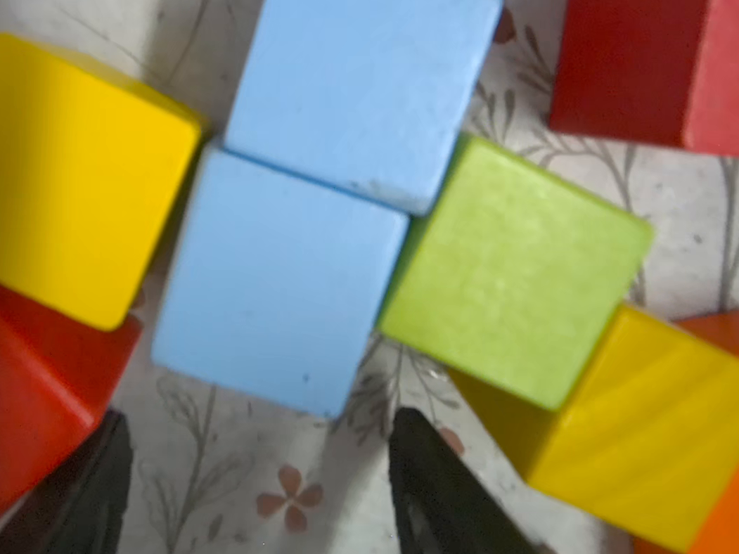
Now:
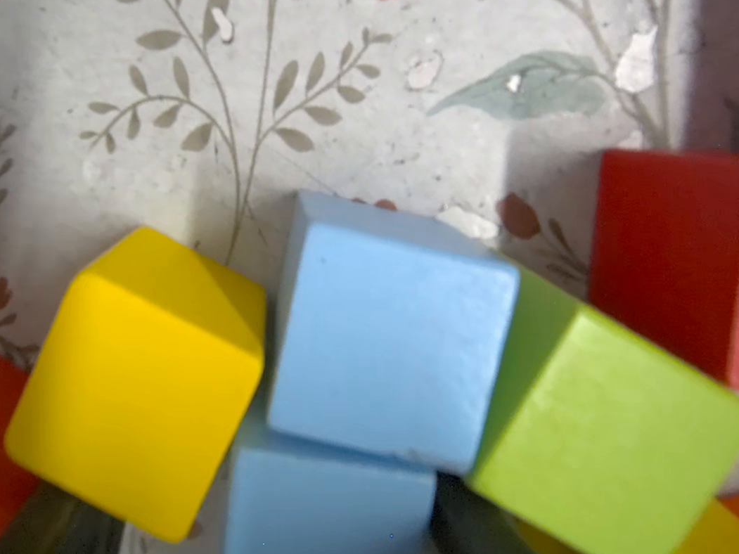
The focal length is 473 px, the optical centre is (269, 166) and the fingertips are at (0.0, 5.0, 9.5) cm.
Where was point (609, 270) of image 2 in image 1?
[573, 77]
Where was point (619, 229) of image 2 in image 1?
[591, 29]
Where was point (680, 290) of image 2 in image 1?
[639, 74]
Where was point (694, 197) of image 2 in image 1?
out of view
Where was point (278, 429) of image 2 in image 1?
[233, 149]
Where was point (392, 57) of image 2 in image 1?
out of view
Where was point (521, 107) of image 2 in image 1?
out of view
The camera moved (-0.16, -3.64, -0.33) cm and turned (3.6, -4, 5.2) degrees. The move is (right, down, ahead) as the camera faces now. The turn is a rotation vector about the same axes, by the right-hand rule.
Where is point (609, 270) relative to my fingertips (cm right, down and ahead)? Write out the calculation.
In image 1: (573, 77)
Lens distortion: small
Without the rotation = (573, 77) rotated by (-3.6, 4, -5.2) degrees = (609, 74)
Shift in y = 74 − 270 = -196 px
Pixels from centre = 74 − 166 = -92 px
Depth = (focal length × move down − pixels from centre × move ahead) ÷ shift = (473 × (-3.64) − (-92) × (-0.33)) ÷ (-196) = (-1721.72 − 30.36) ÷ (-196) = -1752.08 ÷ (-196) = 8.9 cm
Right of the camera ≈ 6.5 cm
Down from the camera ≈ 1.8 cm
Offset = (right, down, depth) − fingertips = (6.5, 1.8, 8.9) − (0.0, 5.0, 9.5) = (6.5, -3.2, -0.6) cm
Between the fingers? no
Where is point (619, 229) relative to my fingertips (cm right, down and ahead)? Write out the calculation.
In image 1: (591, 29)
Lens distortion: small
Without the rotation = (591, 29) rotated by (-3.6, 4, -5.2) degrees = (622, 24)
Shift in y = 24 − 229 = -205 px
Pixels from centre = 24 − 166 = -142 px
Depth = (focal length × move down − pixels from centre × move ahead) ÷ shift = (473 × (-3.64) − (-142) × (-0.33)) ÷ (-205) = (-1721.72 − 46.86) ÷ (-205) = -1768.58 ÷ (-205) = 8.6 cm
Right of the camera = (x − centre x) × depth ÷ focal length = (619 − 269) × 8.6 ÷ 473 = 6.4 cm
Down from the camera = (y − centre y) × depth ÷ focal length = (229 − 166) × 8.6 ÷ 473 = 1.1 cm
Offset = (right, down, depth) − fingertips = (6.4, 1.1, 8.6) − (0.0, 5.0, 9.5) = (6.4, -3.9, -0.9) cm
Between the fingers? no
